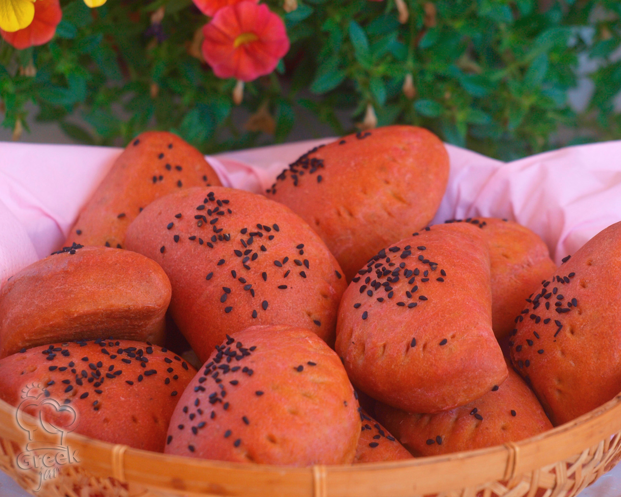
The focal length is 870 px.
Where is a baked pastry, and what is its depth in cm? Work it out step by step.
Pixel: (238, 265)
Endpoints: (132, 224), (337, 303)
Size in the image = sqrt((337 - 132)^2 + (303 - 224)^2) = 220 px
Physical size ≈ 9.0 cm
Distance from the camera = focal length * physical size / size in the image = 870 * 9.0 / 220 = 35.6 cm
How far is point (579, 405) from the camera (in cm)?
32.7
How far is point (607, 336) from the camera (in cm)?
32.3
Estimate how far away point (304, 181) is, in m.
0.41
